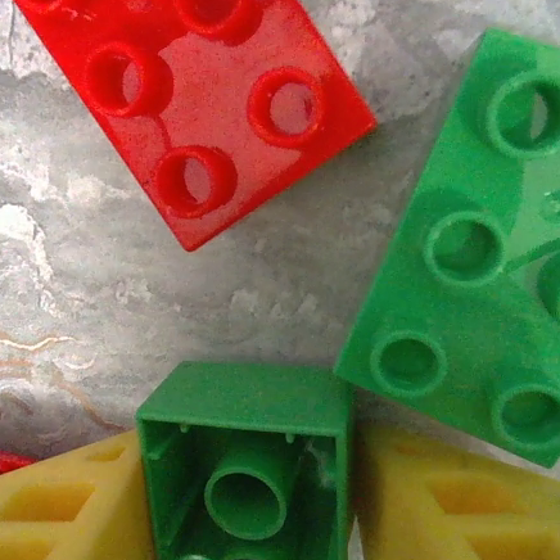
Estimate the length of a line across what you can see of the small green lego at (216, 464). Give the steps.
Actual span ≈ 3.2 cm
Edge pixels: (143, 464), (350, 464)
Span in the image = 350 − 143 = 207 px
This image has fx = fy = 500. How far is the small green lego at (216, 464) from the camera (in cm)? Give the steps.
Distance from the camera = focal length × actual span / span in the image = 500 × 3.2 / 207 = 7.7 cm
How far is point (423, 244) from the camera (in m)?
0.06
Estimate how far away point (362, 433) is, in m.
0.09
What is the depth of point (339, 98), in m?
0.06
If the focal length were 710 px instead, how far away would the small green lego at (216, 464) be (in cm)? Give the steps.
Distance from the camera = focal length × actual span / span in the image = 710 × 3.2 / 207 = 11.0 cm
